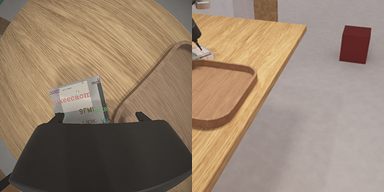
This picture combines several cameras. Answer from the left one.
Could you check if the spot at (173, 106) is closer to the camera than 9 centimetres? No
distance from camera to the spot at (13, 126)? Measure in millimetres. Approximately 251 millimetres
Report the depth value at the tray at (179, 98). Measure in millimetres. Approximately 165 millimetres
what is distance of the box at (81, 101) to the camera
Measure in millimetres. Approximately 182 millimetres
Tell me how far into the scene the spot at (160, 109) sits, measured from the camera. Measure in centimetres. Approximately 17.5 centimetres
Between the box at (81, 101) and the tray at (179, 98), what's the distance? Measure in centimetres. Approximately 19.7 centimetres
